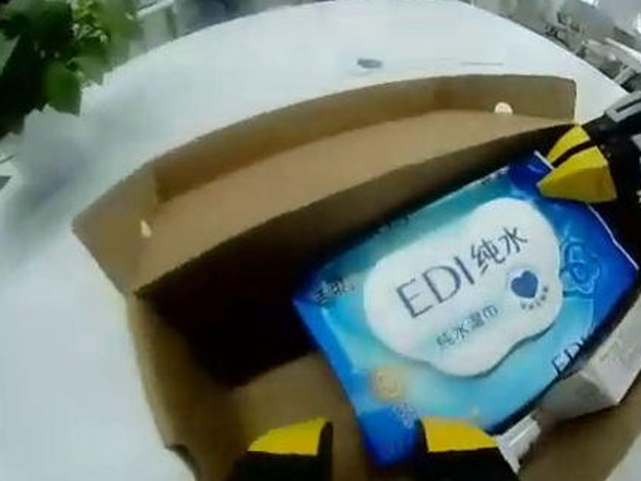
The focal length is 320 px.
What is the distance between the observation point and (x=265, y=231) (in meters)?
0.13

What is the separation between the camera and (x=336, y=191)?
13.2 cm

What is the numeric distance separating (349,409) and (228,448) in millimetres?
69

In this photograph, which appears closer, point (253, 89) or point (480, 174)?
point (480, 174)

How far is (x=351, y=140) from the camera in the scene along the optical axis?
9.93 inches

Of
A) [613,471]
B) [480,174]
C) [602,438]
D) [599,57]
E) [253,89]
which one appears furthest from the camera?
[599,57]

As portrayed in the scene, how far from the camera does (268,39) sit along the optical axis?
537 millimetres

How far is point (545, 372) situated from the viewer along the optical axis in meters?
0.11

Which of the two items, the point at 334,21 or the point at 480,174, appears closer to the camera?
the point at 480,174

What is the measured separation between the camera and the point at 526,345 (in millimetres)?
120

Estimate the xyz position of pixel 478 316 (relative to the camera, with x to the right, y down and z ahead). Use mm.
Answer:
(73, 34, 130)

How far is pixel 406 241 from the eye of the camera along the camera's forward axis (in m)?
0.15

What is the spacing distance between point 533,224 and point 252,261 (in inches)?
5.74

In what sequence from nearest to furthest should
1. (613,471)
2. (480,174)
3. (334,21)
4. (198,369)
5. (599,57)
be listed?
(613,471), (198,369), (480,174), (334,21), (599,57)

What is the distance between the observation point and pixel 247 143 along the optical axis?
0.834 ft

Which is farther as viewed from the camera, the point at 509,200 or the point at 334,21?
the point at 334,21

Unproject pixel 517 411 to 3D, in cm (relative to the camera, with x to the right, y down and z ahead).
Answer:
(9.0, 7.8, 11.0)

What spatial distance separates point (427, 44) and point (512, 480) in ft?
2.02

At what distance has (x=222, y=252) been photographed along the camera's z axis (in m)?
0.12

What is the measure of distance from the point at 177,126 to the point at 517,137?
36.9 cm

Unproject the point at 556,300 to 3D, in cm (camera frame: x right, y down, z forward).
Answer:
(11.7, 2.7, 12.4)

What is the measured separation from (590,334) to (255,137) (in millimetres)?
273

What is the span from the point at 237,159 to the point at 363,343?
0.19m
